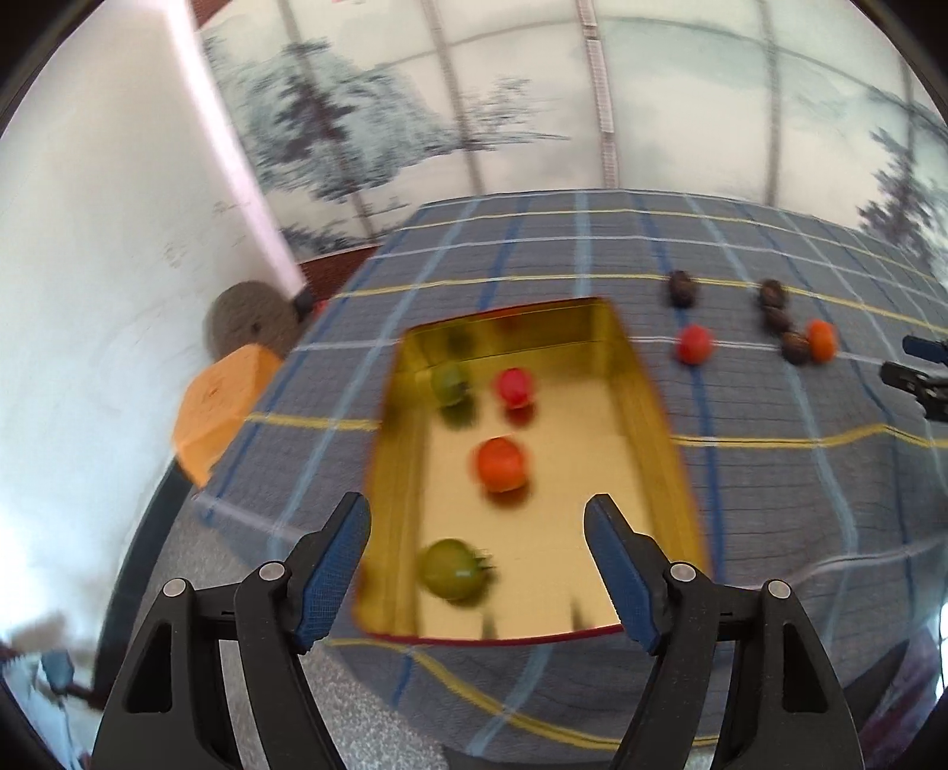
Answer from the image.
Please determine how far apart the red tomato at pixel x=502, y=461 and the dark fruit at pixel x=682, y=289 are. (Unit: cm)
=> 24.9cm
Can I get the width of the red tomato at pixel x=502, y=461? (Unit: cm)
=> 3.1cm
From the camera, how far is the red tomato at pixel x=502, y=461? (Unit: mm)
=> 217mm
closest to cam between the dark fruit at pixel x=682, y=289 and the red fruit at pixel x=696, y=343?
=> the red fruit
